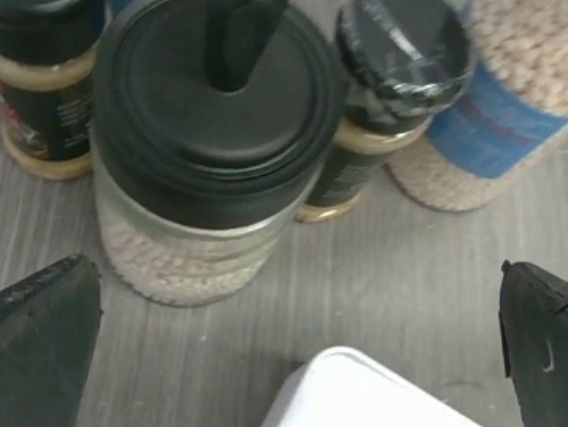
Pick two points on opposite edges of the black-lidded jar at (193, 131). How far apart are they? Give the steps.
Real size ≈ 5.9 cm
Edge pixels: (92, 137), (336, 123)
Size in pixels = √((336 − 92)² + (137 − 123)²) = 244 px
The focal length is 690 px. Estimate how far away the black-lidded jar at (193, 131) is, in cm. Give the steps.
Depth = focal length × real size / size in pixels = 690 × 5.9 / 244 = 16.7 cm
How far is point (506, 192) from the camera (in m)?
0.31
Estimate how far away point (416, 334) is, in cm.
27.0
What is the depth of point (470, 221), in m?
0.29
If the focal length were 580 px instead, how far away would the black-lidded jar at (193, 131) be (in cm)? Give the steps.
Depth = focal length × real size / size in pixels = 580 × 5.9 / 244 = 14.0 cm
